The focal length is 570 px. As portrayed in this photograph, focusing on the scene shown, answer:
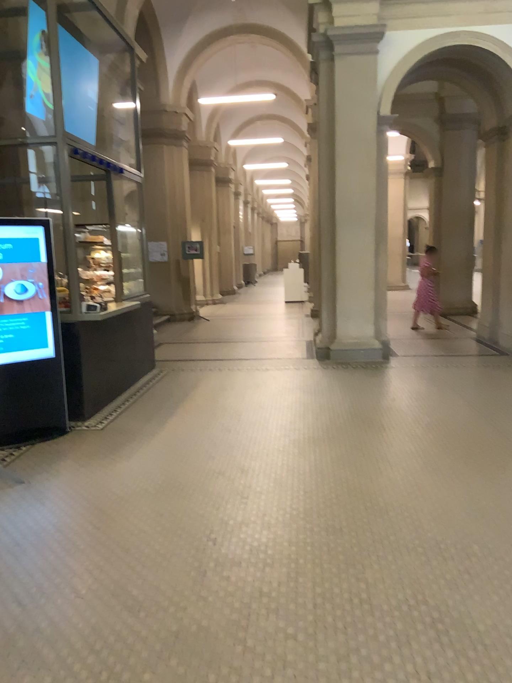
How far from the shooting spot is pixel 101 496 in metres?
3.56

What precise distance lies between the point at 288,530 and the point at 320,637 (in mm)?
863

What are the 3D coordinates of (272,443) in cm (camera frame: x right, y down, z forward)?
(12, 81, 447)

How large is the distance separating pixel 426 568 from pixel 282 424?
7.70ft

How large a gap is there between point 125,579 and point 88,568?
8.9 inches

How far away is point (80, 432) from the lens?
193 inches

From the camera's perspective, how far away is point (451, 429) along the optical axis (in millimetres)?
4594

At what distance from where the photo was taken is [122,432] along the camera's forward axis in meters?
4.84

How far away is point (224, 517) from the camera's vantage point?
323cm

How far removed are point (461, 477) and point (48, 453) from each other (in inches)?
119

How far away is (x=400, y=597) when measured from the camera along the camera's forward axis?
2439mm

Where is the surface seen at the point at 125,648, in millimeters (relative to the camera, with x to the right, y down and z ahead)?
(-505, 1184, 2182)

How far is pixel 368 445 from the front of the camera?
170 inches

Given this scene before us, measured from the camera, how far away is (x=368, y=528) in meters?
3.05

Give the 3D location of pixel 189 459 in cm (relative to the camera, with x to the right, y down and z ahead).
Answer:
(-50, 88, 418)

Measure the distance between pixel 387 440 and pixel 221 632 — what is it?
248cm

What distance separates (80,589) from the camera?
2572mm
